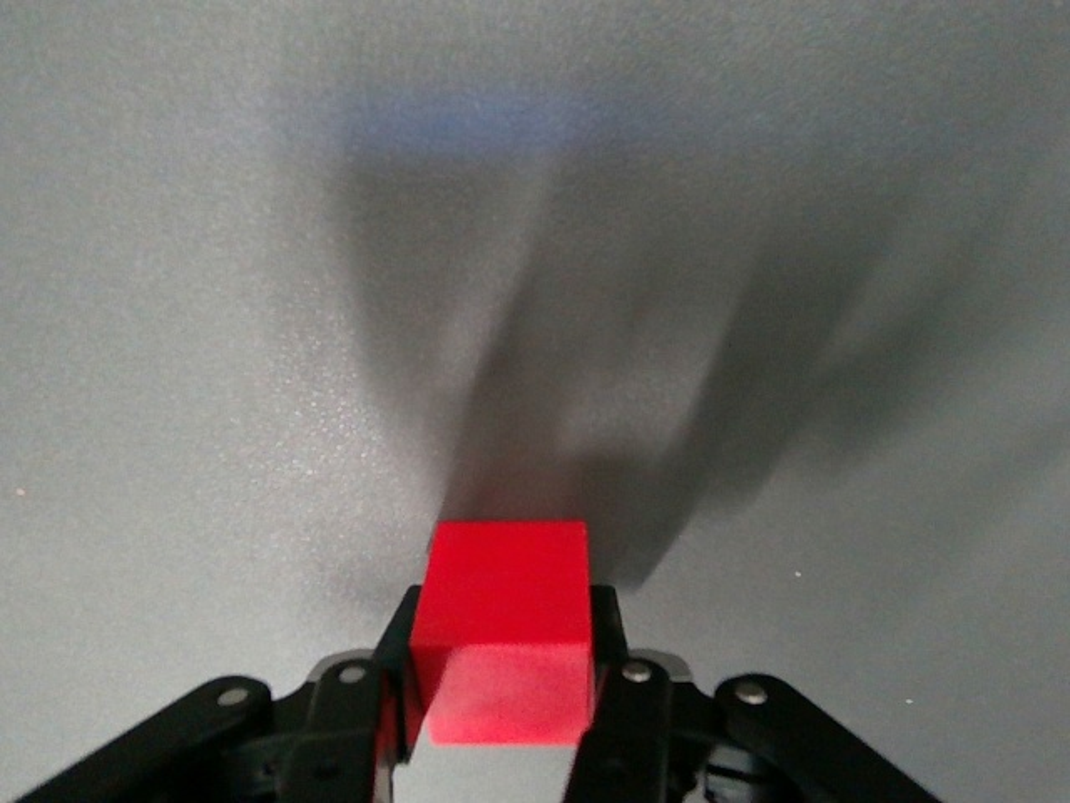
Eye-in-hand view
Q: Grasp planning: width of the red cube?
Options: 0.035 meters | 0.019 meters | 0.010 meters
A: 0.035 meters
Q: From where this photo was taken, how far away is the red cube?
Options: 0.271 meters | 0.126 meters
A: 0.126 meters
